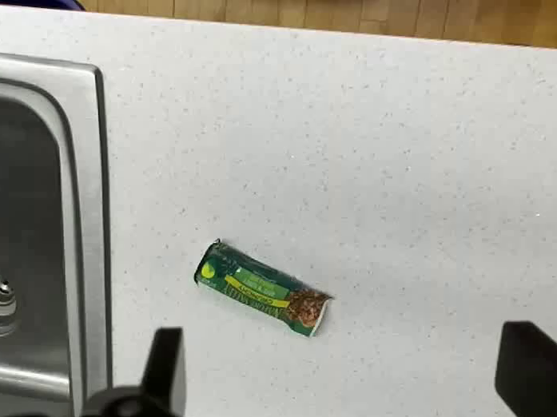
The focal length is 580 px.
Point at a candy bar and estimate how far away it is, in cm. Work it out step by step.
Pixel: (265, 289)
Endpoints: (202, 258), (322, 319)
Apparent size = √((322 − 202)² + (319 − 258)²) = 135 px
True size ≈ 13.0 cm
Distance = focal length × true size ÷ apparent size = 580 × 13.0 ÷ 135 = 55.9 cm
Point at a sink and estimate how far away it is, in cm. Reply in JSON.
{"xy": [89, 240], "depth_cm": 58.3}
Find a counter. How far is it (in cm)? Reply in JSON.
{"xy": [434, 200], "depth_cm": 51.7}
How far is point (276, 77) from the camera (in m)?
0.496
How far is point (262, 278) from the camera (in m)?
0.547
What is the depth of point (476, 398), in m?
0.588
